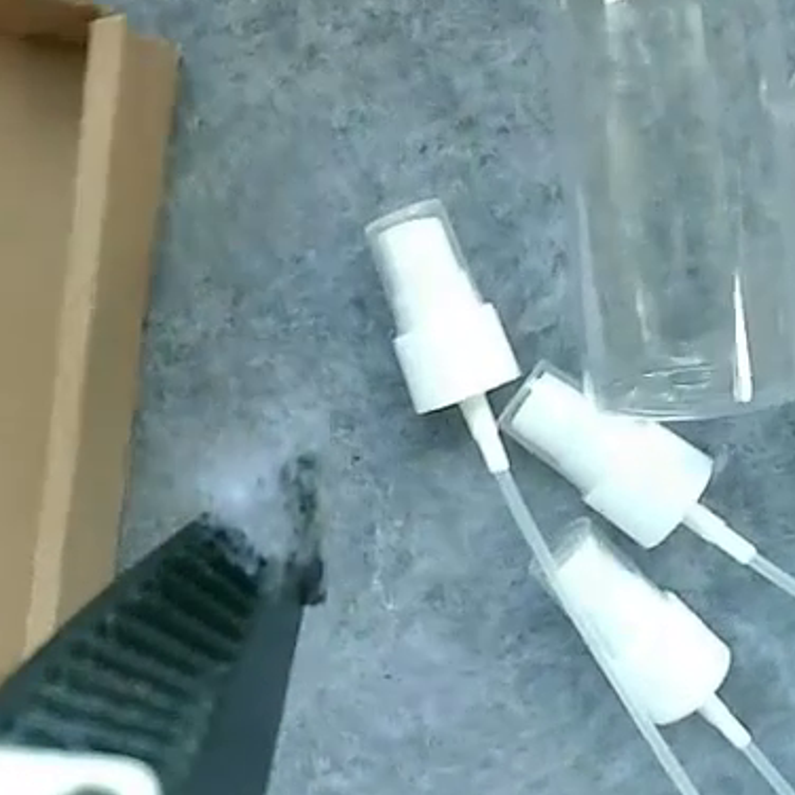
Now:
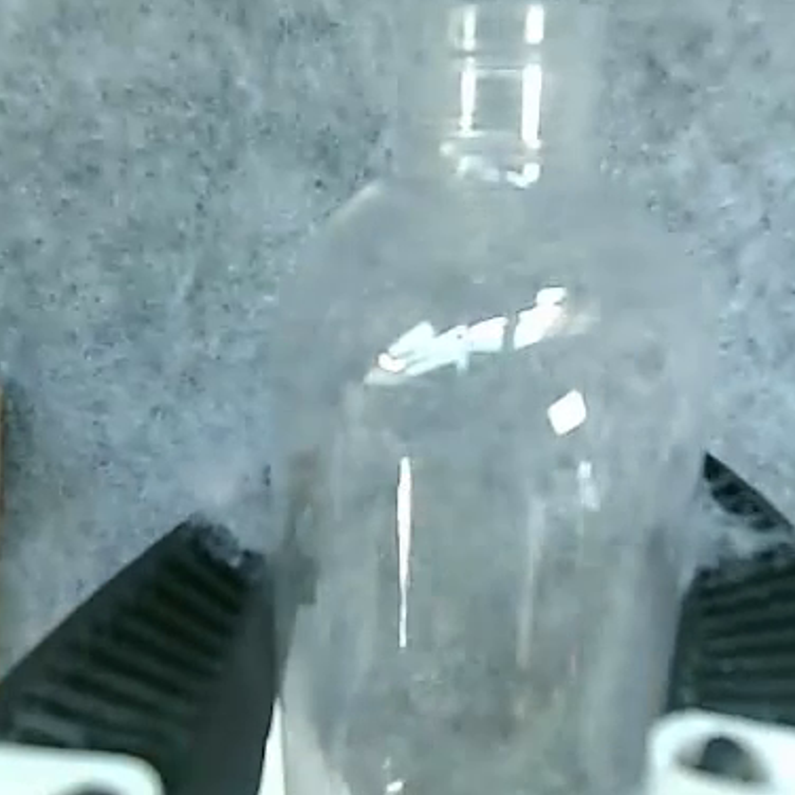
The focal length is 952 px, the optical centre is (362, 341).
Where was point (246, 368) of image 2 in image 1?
[347, 52]
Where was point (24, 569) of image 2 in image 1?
[177, 201]
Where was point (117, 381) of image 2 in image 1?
[257, 59]
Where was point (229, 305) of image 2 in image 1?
[338, 5]
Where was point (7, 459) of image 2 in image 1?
[173, 116]
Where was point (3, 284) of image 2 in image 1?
out of view
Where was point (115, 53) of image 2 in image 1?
out of view
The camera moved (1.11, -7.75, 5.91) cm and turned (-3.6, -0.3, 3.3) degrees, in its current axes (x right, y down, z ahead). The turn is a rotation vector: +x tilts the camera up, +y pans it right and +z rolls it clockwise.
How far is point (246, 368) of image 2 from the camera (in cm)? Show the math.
Same point in image 1: (347, 52)
Lens distortion: small
Without the rotation = (347, 52) rotated by (3.6, 0.3, -3.3) degrees = (333, -13)
Parallax in y = -13 - 368 = -381 px
Pixels from centre = -13 - 341 = -354 px
Depth = (focal length · move down - pixels from centre · move ahead) / parallax = (952 · (-7.75) - (-354) · 5.91) / (-381) = (-7378 - (-2092.14)) / (-381) = -5285.86 / (-381) = 13.9 cm
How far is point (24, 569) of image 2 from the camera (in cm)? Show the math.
Same point in image 1: (177, 201)
Lens distortion: small
Without the rotation = (177, 201) rotated by (3.6, 0.3, -3.3) degrees = (171, 150)
Parallax in y = 150 - 569 = -419 px
Pixels from centre = 150 - 341 = -191 px
Depth = (focal length · move down - pixels from centre · move ahead) / parallax = (952 · (-7.75) - (-191) · 5.91) / (-419) = (-7378 - (-1128.81)) / (-419) = -6249.19 / (-419) = 14.9 cm
